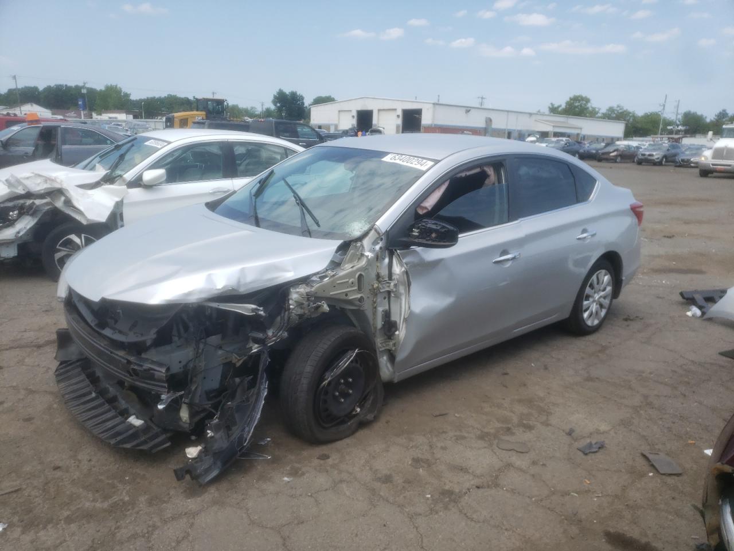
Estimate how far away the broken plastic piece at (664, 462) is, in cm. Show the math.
Endpoints: (647, 451), (677, 475)
Actual size ~ 22.3 cm
Size in the image = sqrt((677 - 647)**2 + (475 - 451)**2) = 38 px
Focal length ~ 590 px
Depth = focal length * actual size / size in the image = 590 * 22.3 / 38 = 346.2 cm
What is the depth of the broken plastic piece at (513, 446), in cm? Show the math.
Endpoints: (496, 443), (529, 449)
Actual size ~ 20.4 cm
Size in the image = sqrt((529 - 496)**2 + (449 - 443)**2) = 34 px
Depth = focal length * actual size / size in the image = 590 * 20.4 / 34 = 354.0 cm
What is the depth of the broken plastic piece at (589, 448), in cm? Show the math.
Endpoints: (577, 449), (604, 443)
Actual size ~ 17.0 cm
Size in the image = sqrt((604 - 577)**2 + (449 - 443)**2) = 28 px
Depth = focal length * actual size / size in the image = 590 * 17.0 / 28 = 358.2 cm
